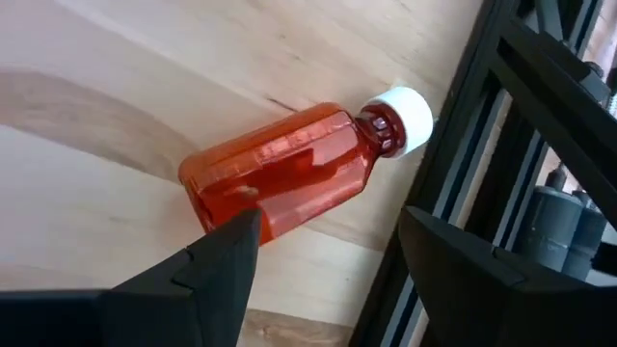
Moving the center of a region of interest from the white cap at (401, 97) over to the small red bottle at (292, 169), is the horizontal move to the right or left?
left
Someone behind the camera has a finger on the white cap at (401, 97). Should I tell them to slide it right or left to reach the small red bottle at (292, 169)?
left
